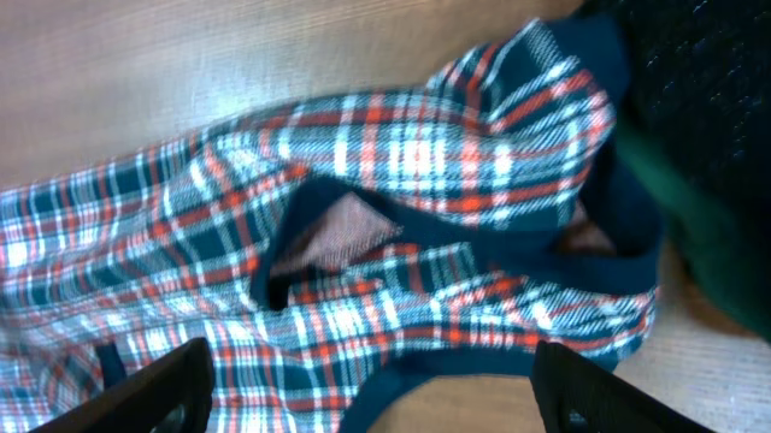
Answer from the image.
Prompt: State whether the plaid appears to the left or right of the gripper in the photo.
Response: left

Prompt: In the camera view, which horizontal direction from the green fabric at (707, 233) is the gripper in?
Response: left

Prompt: Would carrying the green fabric at (707, 233) to the plaid move it farther from the camera or closer to the camera?
Response: farther

